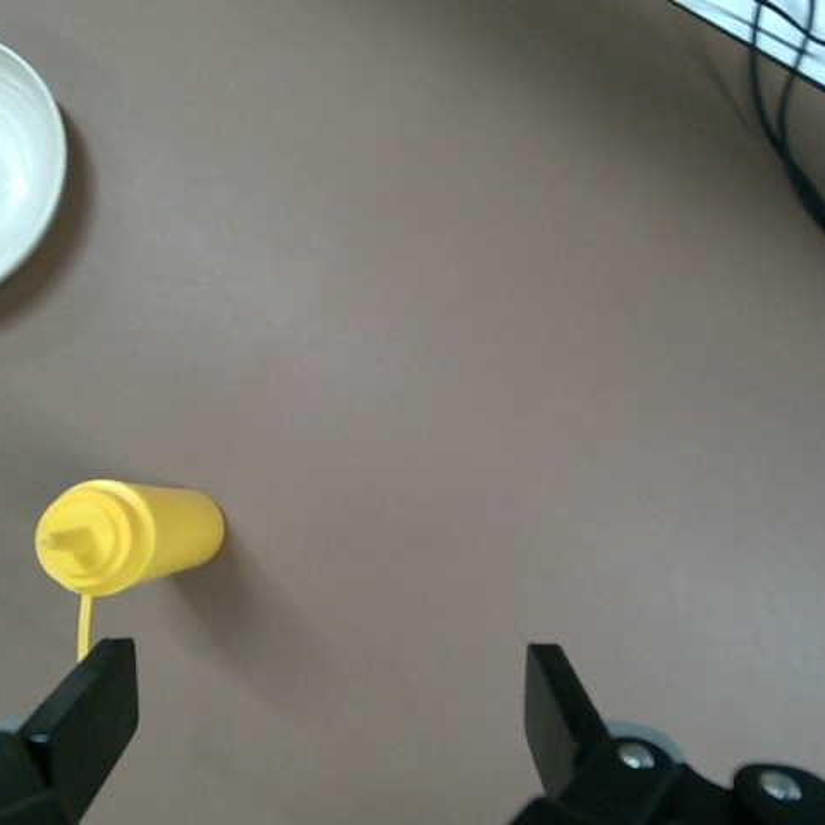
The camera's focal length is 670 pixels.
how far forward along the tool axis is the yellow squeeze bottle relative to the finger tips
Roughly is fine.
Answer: Approx. 98 millimeters
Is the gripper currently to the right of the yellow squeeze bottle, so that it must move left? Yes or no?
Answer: Yes
